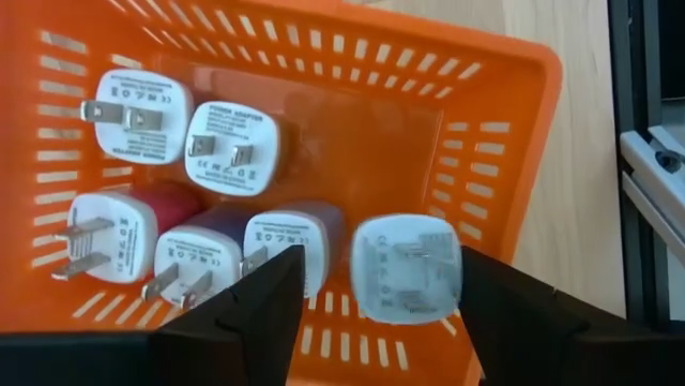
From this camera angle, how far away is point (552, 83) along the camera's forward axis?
84 mm

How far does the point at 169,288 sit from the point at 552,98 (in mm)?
127

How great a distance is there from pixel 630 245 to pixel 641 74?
2.92 inches

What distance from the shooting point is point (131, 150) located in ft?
0.35

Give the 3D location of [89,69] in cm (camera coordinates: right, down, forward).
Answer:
(-8.6, -4.3, 11.6)

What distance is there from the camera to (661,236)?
0.14m

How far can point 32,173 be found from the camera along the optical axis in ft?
0.34

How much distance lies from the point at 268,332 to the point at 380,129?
3.82 inches

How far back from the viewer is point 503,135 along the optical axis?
99 mm

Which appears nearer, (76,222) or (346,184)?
(76,222)

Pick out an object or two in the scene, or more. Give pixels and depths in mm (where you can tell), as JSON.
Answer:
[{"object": "white plug adapter", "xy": [407, 269]}, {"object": "orange basket", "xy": [514, 64], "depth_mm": 87}]

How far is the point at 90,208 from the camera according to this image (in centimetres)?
11.0

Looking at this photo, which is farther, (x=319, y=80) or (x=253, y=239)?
(x=319, y=80)

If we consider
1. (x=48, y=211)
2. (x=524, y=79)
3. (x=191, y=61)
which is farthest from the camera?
(x=191, y=61)

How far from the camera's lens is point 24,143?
3.97 inches

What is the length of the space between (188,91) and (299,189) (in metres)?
0.06

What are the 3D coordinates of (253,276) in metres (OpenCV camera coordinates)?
(-0.022, 0.019, 0.082)

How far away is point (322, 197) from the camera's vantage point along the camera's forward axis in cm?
15.0
